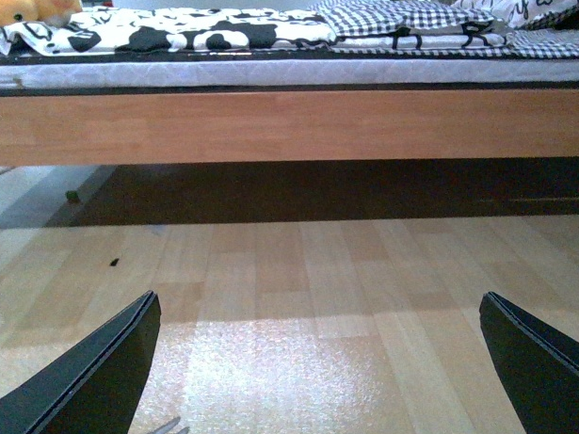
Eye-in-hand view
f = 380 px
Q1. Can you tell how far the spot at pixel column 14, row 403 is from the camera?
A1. 0.063 metres

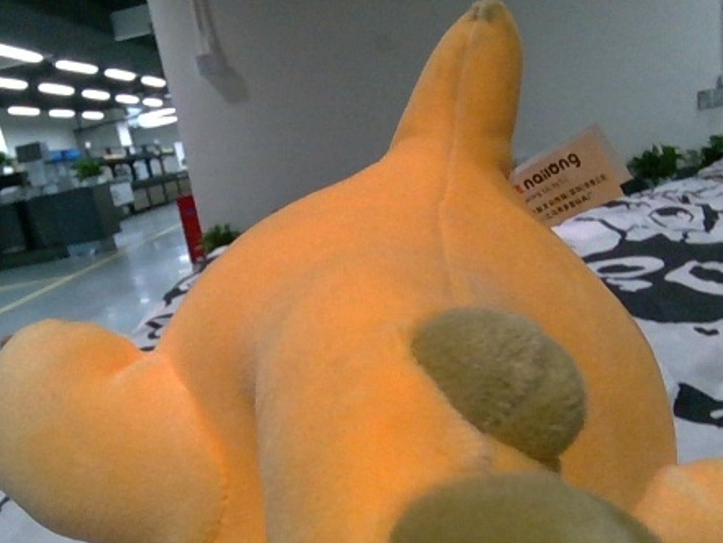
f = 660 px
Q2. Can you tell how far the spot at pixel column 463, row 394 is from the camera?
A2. 0.069 metres

